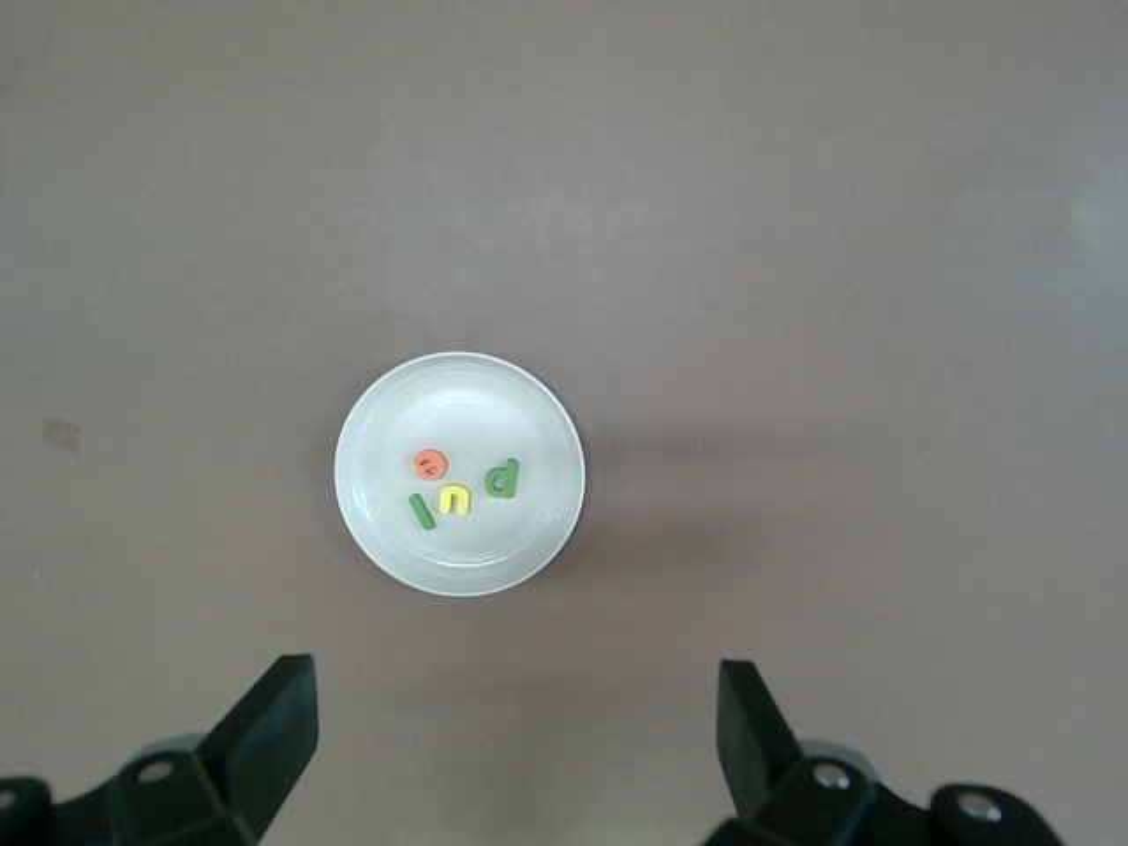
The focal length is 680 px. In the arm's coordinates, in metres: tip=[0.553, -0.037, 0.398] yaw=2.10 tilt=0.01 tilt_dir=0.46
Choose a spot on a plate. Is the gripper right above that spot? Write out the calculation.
Plate: pixel (460, 453)
Going straight down, the gripper lands at: (550, 439)
Error right in the image: about -0.073 m
Error up in the image: about -0.012 m
Image right, in the arm's axes = (cos(yaw), sin(yaw)) = (cos(2.10), sin(2.10)) = (-0.505, 0.863)
Image up, in the arm's axes = (-sin(yaw), cos(yaw)) = (-0.863, -0.505)
Move = error right * image right + error up * image up = -0.073 * (-0.505, 0.863) + (-0.012) * (-0.863, -0.505) = (0.047, -0.057) m
Goal = tip + move = (0.553, -0.037) + (0.047, -0.057) = (0.600, -0.094) m
Distance to move = sqrt(0.047^2 + (-0.057)^2) = 0.074 m
Lined up (within 0.02 m)? 0.074 >= 0.02, so no
